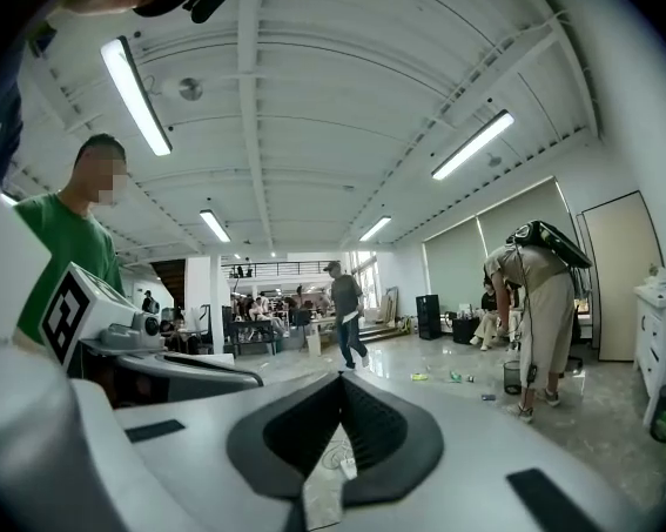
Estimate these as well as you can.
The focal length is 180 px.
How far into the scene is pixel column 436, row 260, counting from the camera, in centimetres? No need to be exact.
I'd estimate 435 centimetres.

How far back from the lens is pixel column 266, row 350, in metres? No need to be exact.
Roughly 4.08 metres.

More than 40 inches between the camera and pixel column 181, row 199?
Yes.

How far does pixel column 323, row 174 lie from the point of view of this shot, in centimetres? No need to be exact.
Roughly 256 centimetres from the viewpoint.

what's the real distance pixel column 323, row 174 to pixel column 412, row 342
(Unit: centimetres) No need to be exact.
I get 402 centimetres.

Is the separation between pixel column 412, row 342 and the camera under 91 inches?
No.

